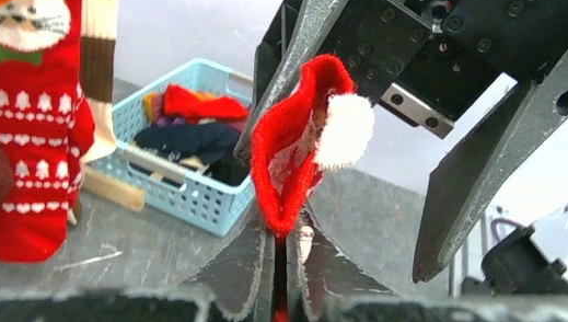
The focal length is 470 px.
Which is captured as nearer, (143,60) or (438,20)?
(438,20)

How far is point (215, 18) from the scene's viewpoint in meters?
0.783

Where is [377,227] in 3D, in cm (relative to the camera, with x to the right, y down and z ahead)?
(13.1, 9.3, 67.2)

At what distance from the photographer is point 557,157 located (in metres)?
0.715

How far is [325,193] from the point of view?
710 millimetres

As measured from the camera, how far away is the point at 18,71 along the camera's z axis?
325mm

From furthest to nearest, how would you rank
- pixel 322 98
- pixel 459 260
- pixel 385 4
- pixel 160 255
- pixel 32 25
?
pixel 459 260 > pixel 160 255 > pixel 32 25 > pixel 385 4 > pixel 322 98

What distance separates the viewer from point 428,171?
778 mm

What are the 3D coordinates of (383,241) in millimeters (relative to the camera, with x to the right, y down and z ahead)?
(136, 109, 648)

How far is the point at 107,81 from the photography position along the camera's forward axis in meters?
0.450

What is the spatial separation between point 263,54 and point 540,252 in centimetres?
37.4

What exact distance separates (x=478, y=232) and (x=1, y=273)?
2.045 feet

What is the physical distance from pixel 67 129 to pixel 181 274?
213 mm

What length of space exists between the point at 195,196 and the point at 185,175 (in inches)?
1.32

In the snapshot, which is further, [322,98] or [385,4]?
[385,4]

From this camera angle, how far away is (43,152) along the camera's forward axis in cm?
37.1

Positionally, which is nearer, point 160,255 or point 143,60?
point 160,255

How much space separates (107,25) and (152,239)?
0.819 ft

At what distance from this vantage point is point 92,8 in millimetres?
417

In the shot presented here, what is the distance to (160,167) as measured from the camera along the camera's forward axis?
1.776 feet

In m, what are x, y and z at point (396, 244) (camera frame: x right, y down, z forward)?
(0.154, 0.114, 0.649)

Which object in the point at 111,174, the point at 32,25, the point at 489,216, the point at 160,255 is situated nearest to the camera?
the point at 32,25

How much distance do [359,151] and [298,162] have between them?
0.053ft
